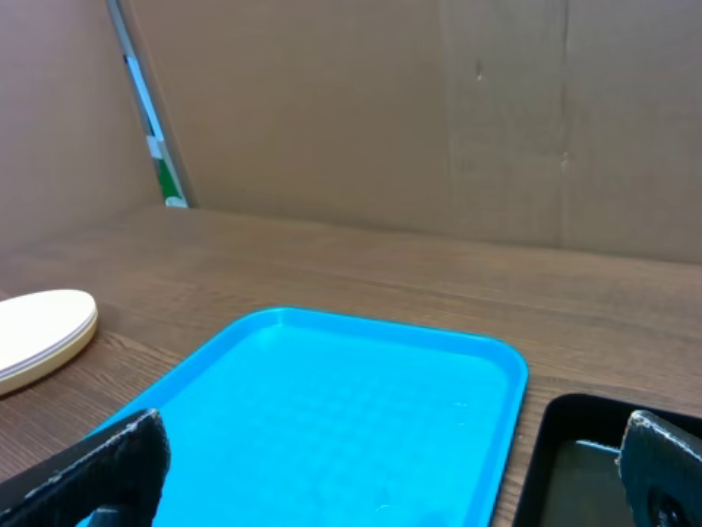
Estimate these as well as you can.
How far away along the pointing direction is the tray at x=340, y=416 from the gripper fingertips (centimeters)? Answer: about 21.5 cm
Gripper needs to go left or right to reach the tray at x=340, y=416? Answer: left
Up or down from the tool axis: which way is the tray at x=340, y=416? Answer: down
